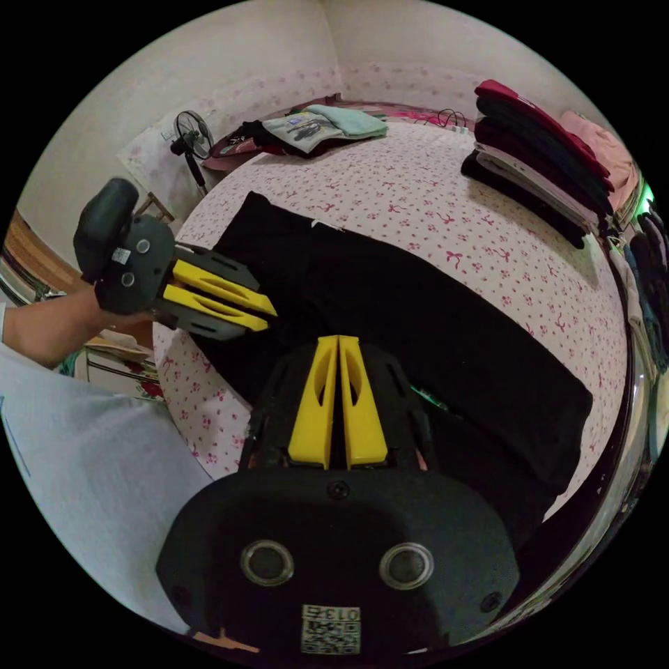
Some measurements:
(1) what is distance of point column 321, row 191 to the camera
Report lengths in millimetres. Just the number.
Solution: 304
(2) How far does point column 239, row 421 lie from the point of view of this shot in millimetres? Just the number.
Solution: 191
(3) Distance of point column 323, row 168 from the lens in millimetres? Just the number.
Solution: 342
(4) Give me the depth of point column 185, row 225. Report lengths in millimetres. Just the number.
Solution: 370
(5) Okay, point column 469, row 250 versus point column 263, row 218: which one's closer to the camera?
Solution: point column 469, row 250
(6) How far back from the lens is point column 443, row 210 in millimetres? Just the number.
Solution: 246
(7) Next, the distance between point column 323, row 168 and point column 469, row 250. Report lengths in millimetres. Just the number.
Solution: 364
